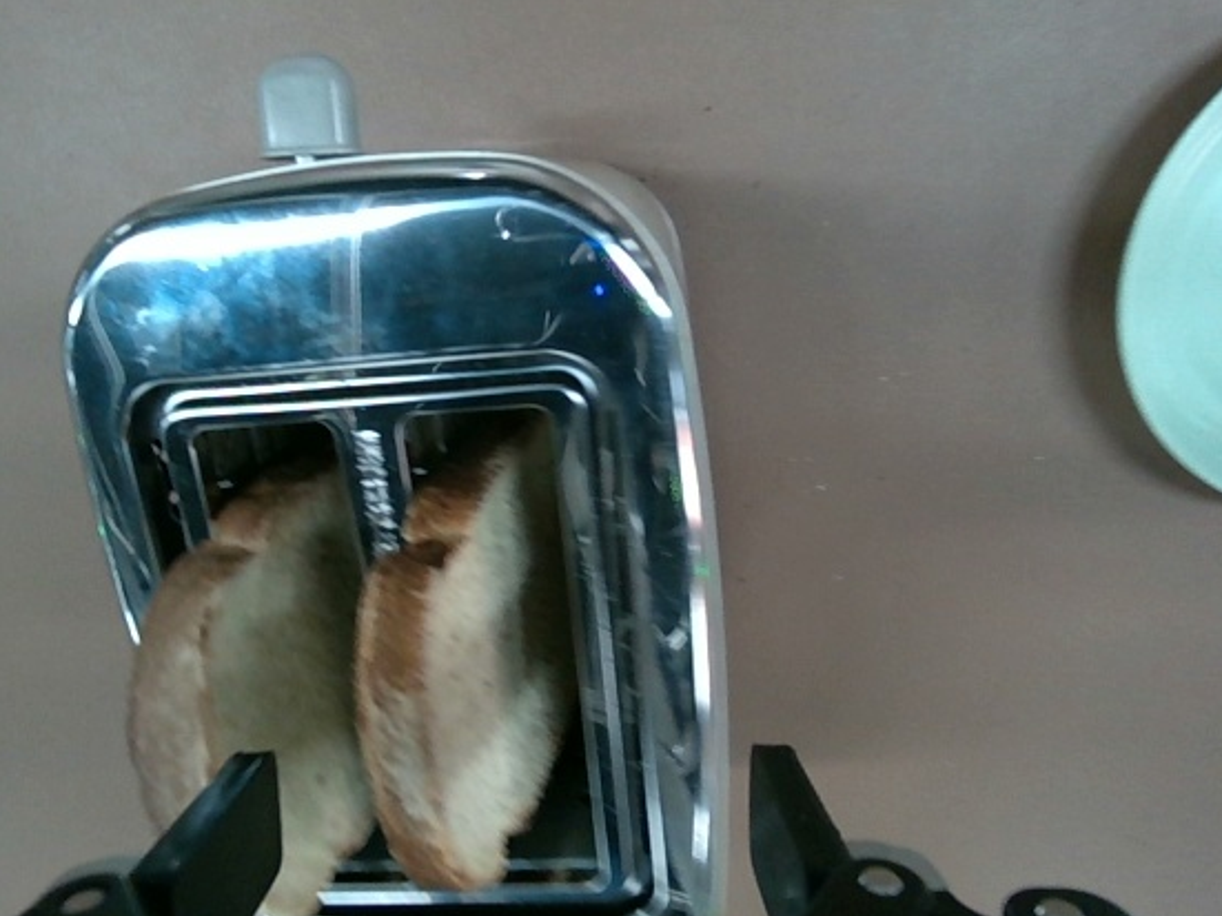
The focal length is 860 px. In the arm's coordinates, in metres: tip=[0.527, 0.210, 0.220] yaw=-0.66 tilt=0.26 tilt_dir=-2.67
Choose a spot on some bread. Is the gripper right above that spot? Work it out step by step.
Bread: at (464, 670)
Spot straight below the gripper: (559, 607)
Gap right in the image: about -0.017 m
Gap up in the image: about 0.003 m
Image right, in the arm's axes = (cos(yaw), sin(yaw)) = (cos(-0.66), sin(-0.66)) = (0.790, -0.613)
Image up, in the arm's axes = (-sin(yaw), cos(yaw)) = (0.613, 0.790)
Move = gap right * image right + gap up * image up = -0.017 * (0.790, -0.613) + 0.003 * (0.613, 0.790) = (-0.012, 0.013) m
Goal = tip + move = (0.527, 0.210) + (-0.012, 0.013) = (0.515, 0.223) m
Distance to move = sqrt((-0.012)^2 + 0.013^2) = 0.018 m
Lined up (within 0.02 m)? 0.018 < 0.02, so yes
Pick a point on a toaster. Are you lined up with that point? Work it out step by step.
Toaster: at (335, 304)
Spot straight below the gripper: (559, 607)
Gap right in the image: about -0.045 m
Gap up in the image: about 0.083 m
Image right, in the arm's axes = (cos(yaw), sin(yaw)) = (cos(-0.66), sin(-0.66)) = (0.790, -0.613)
Image up, in the arm's axes = (-sin(yaw), cos(yaw)) = (0.613, 0.790)
Move = gap right * image right + gap up * image up = -0.045 * (0.790, -0.613) + 0.083 * (0.613, 0.790) = (0.015, 0.093) m
Goal = tip + move = (0.527, 0.210) + (0.015, 0.093) = (0.542, 0.303) m
Distance to move = sqrt(0.015^2 + 0.093^2) = 0.094 m
Lined up (within 0.02 m)? 0.094 >= 0.02, so no
